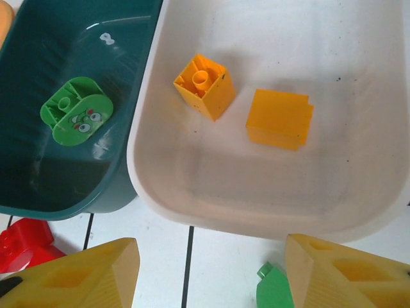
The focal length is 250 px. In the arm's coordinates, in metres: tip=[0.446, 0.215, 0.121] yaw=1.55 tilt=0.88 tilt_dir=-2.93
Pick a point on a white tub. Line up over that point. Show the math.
White tub: at (359, 160)
Where the gripper would land: (248, 253)
Gap right in the image: about 0.085 m
Gap up in the image: about 0.060 m
Image right, in the arm's axes = (cos(yaw), sin(yaw)) = (cos(1.55), sin(1.55)) = (0.021, 1.000)
Image up, in the arm's axes = (-sin(yaw), cos(yaw)) = (-1.000, 0.021)
Move = gap right * image right + gap up * image up = 0.085 * (0.021, 1.000) + 0.060 * (-1.000, 0.021) = (-0.058, 0.086) m
New position = tip + move = (0.446, 0.215) + (-0.058, 0.086) = (0.388, 0.301) m
Length of the move = sqrt((-0.058)^2 + 0.086^2) = 0.104 m
Lined up already (within 0.02 m)? 0.104 >= 0.02, so no
